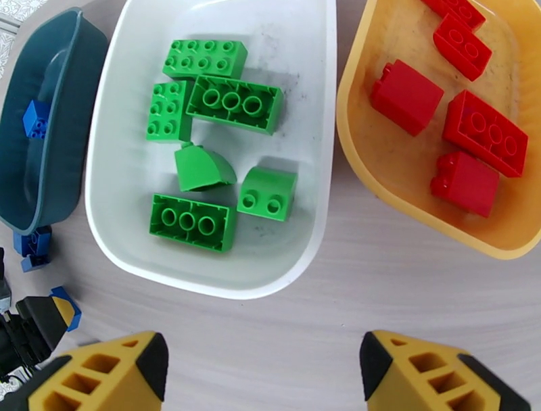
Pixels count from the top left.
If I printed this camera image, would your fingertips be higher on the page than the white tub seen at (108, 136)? No.
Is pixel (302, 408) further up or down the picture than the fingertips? Down.
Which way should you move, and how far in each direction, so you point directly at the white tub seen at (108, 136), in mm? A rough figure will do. 119 mm left, then 50 mm up.
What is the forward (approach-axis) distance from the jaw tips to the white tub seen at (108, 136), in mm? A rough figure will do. 126 mm.
